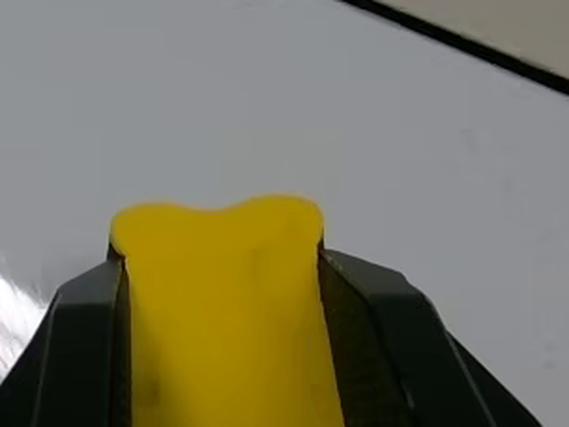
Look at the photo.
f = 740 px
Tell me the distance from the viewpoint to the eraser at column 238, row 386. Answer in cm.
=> Maybe 9.4 cm.
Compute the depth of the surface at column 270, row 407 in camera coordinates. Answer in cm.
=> The surface at column 270, row 407 sits about 9.3 cm away.
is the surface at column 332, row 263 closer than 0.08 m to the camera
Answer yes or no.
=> no
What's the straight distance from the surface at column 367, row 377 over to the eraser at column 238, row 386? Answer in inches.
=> The distance is about 0.8 in.
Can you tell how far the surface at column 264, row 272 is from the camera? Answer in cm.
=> It's 10.4 cm away.
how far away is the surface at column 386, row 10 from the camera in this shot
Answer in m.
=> Roughly 0.195 m.
